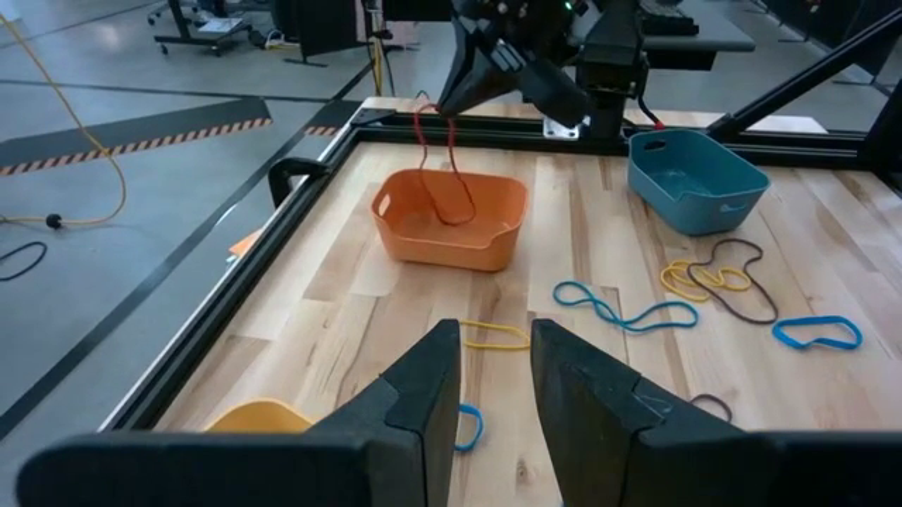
Is the teal basket at x=702, y=202 less than 87 millimeters wide? (Y/N)
N
For the teal basket at x=702, y=202, the stationary target, which direction must the orange basket at x=443, y=248 be moved horizontally in the image?
right
